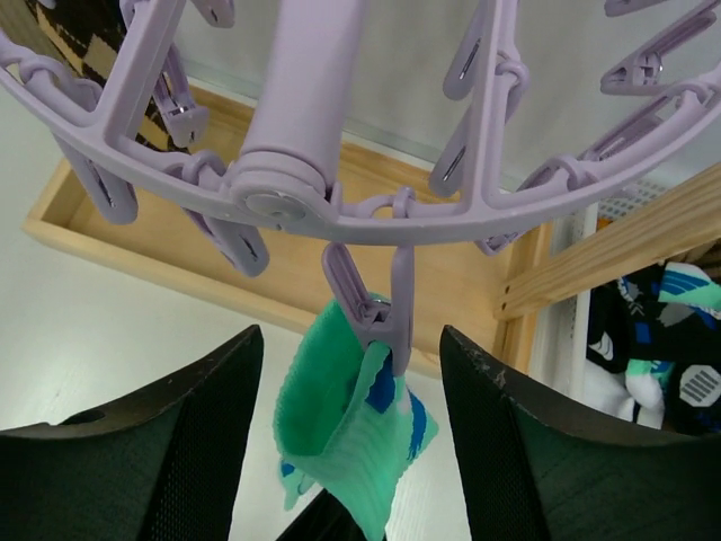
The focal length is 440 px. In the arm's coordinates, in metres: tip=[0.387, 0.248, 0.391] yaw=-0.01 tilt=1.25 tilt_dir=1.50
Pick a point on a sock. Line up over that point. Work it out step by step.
Sock: pixel (352, 427)
Spot straight below the gripper: (292, 410)
Offset right in the image ≈ 0.009 m
Offset up in the image ≈ -0.029 m
Image right, in the arm's axes = (cos(yaw), sin(yaw)) = (cos(-0.01), sin(-0.01)) = (1.000, -0.010)
Image up, in the arm's axes = (-sin(yaw), cos(yaw)) = (0.010, 1.000)
Move = offset right × image right + offset up × image up = 0.009 × (1.000, -0.010) + (-0.029) × (0.010, 1.000) = (0.009, -0.029) m
Goal = tip + move = (0.387, 0.248) + (0.009, -0.029) = (0.396, 0.219) m
Distance to move = √(0.009² + (-0.029)²) = 0.030 m
Lined up before the move (within 0.02 m)? 0.030 ≥ 0.02, so no
